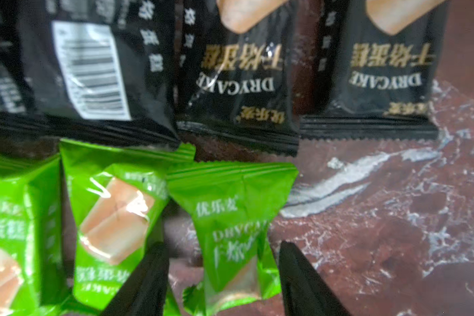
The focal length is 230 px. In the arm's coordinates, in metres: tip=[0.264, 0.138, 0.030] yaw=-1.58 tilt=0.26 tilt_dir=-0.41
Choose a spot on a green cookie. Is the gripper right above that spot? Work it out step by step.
Green cookie: at (230, 205)
Going straight down, the gripper lands at: (224, 253)
Offset right in the picture ~ 0.001 m
Offset up in the picture ~ 0.025 m
Picture right, in the arm's axes = (cos(yaw), sin(yaw)) = (cos(-1.58), sin(-1.58)) = (-0.009, -1.000)
Picture up, in the arm's axes = (-sin(yaw), cos(yaw)) = (1.000, -0.009)
Move = offset right * picture right + offset up * picture up = 0.001 * (-0.009, -1.000) + 0.025 * (1.000, -0.009) = (0.025, -0.001) m
Goal = tip + move = (0.264, 0.138) + (0.025, -0.001) = (0.289, 0.137) m
Distance to move = sqrt(0.025**2 + (-0.001)**2) = 0.025 m
Lined up (within 0.02 m)? 0.025 >= 0.02, so no
